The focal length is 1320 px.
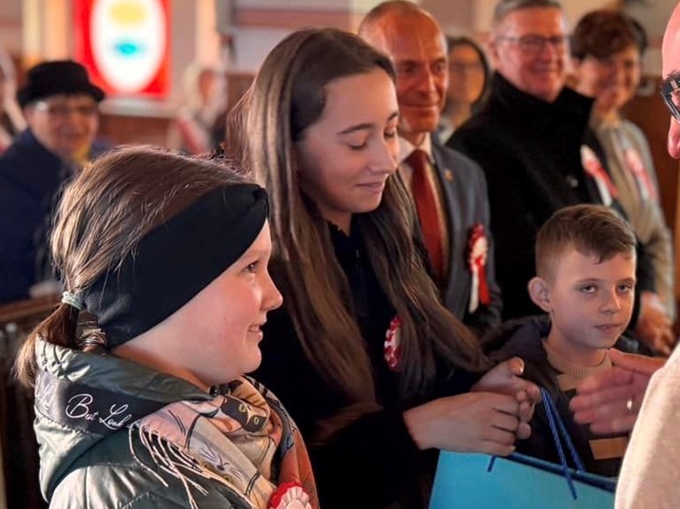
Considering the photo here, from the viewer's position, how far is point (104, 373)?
1.71m

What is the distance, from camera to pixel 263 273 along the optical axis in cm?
185

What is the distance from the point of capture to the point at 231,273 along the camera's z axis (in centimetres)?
178

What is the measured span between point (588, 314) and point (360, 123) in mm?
647

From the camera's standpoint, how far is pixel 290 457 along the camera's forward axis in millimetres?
1913

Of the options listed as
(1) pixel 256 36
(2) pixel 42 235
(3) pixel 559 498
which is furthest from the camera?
(1) pixel 256 36

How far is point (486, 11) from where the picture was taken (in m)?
9.26

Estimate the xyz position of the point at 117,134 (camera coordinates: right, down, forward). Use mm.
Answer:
(-1933, -1061, 11889)

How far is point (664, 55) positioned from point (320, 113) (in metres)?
0.73

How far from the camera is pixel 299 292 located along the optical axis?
2.14 metres

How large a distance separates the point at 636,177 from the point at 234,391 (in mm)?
2927

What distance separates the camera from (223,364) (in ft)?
5.91

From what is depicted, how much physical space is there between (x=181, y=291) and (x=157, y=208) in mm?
112

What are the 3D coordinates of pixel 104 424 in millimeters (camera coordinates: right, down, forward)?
(-292, 213, 1705)

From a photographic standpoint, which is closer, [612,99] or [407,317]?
[407,317]

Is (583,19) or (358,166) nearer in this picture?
(358,166)

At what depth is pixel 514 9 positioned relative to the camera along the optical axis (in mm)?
3911

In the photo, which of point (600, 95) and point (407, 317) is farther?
point (600, 95)

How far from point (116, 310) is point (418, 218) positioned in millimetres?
1219

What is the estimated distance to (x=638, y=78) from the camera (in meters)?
4.92

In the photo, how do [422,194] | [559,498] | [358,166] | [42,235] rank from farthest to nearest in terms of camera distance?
[42,235] > [422,194] > [358,166] > [559,498]

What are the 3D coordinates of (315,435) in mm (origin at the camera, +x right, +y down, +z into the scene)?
(-37, 289, 2130)

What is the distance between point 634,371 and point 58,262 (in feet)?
2.82
